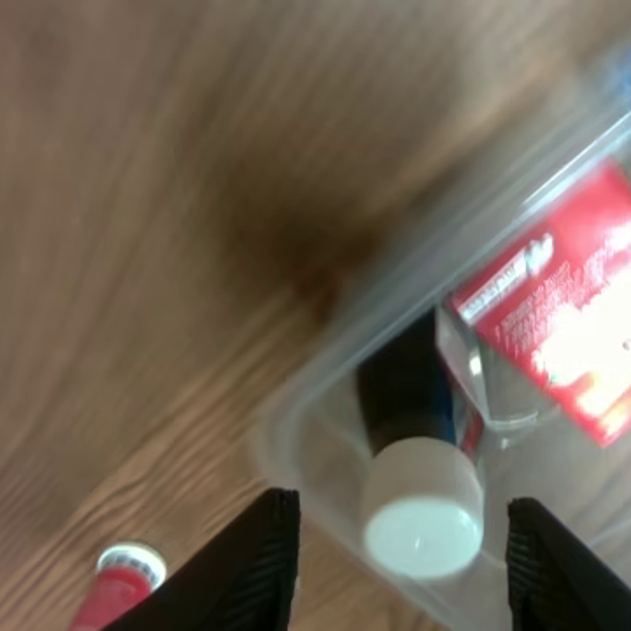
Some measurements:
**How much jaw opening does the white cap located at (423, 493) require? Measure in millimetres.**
28 millimeters.

